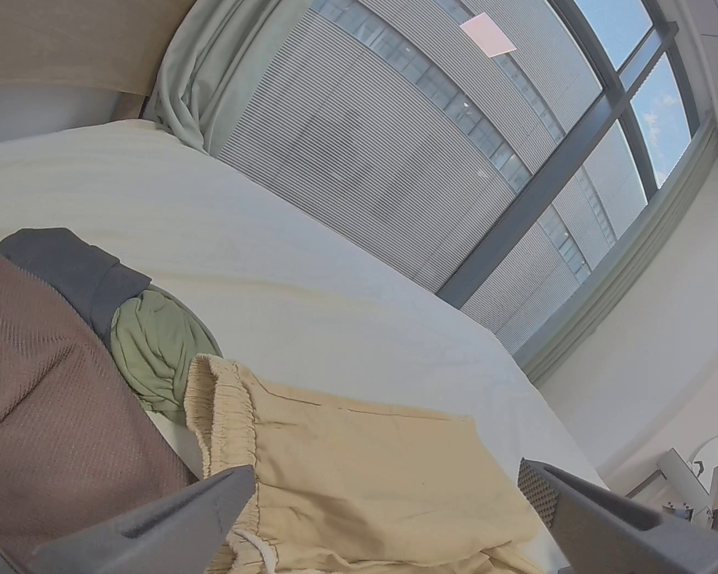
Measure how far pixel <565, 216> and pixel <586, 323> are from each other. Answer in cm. Just about 75.4 centimeters.
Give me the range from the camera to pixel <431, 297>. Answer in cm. Around 124.4 centimeters.
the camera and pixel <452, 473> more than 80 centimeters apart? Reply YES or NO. NO
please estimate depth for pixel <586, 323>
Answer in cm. Depth: 152.5 centimeters.
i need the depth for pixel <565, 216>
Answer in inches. 52.8 inches from the camera.
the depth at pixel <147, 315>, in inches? Estimated at 7.9 inches.
